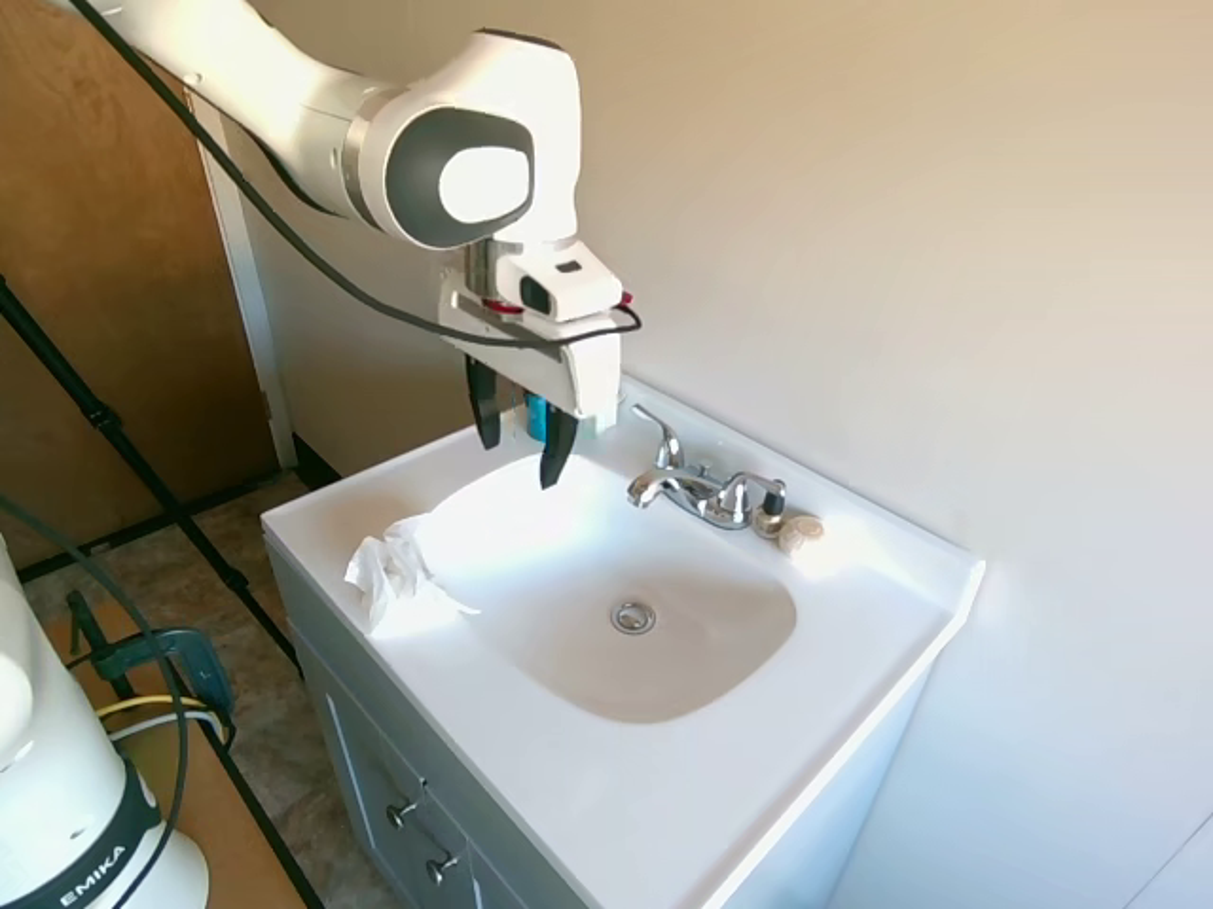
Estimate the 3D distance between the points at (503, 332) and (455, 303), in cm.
6.8
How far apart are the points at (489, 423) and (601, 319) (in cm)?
18.8
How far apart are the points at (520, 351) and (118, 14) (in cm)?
32.7
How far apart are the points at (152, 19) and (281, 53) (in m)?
0.095
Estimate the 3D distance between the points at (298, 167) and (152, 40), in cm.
11.1
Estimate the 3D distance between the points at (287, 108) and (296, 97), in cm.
1.0
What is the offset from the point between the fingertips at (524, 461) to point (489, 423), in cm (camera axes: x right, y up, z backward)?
-3.2, 3.5, -0.6
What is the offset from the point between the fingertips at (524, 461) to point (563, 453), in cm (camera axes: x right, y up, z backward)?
4.0, 0.7, 4.8
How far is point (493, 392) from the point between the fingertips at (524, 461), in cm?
6.8
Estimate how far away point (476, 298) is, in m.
0.624
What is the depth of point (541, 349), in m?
0.583
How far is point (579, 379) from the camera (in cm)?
55.5
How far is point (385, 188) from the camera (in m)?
0.448
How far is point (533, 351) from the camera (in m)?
0.591
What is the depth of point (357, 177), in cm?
46.3
